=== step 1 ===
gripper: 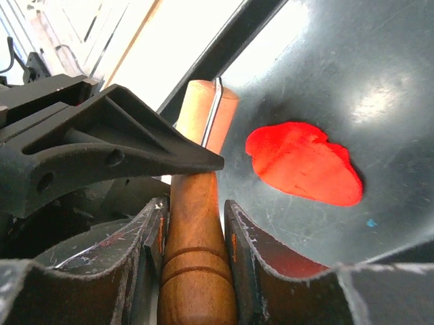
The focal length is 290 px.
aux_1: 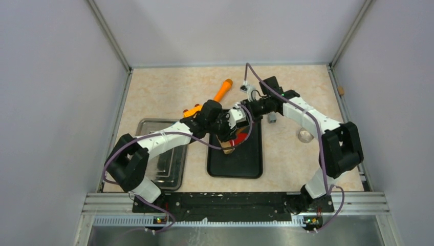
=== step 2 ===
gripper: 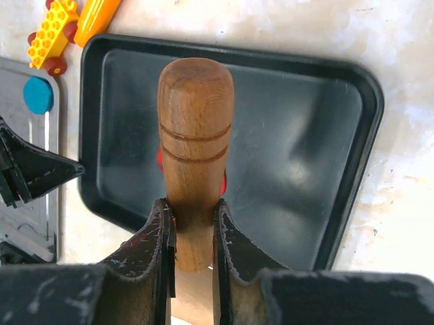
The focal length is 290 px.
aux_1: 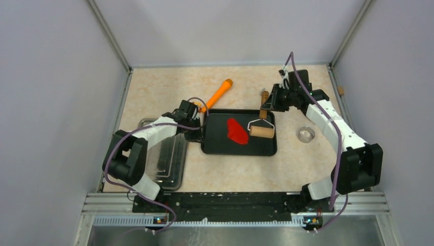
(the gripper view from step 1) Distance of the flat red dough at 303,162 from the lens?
approximately 245 millimeters
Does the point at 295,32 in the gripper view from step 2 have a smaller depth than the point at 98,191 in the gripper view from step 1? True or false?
false
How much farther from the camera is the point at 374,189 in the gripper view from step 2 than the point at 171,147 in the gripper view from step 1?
104 millimeters
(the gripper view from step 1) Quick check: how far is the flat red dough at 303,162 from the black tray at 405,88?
approximately 87 millimeters
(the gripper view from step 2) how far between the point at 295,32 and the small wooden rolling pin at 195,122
approximately 217 millimeters
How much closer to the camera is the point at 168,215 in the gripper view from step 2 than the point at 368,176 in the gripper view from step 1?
110 millimeters
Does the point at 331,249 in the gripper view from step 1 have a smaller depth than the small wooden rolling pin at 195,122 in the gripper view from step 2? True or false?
false
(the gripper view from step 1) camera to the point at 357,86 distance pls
approximately 221 millimeters
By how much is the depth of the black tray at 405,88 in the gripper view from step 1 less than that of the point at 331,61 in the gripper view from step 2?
47 millimeters
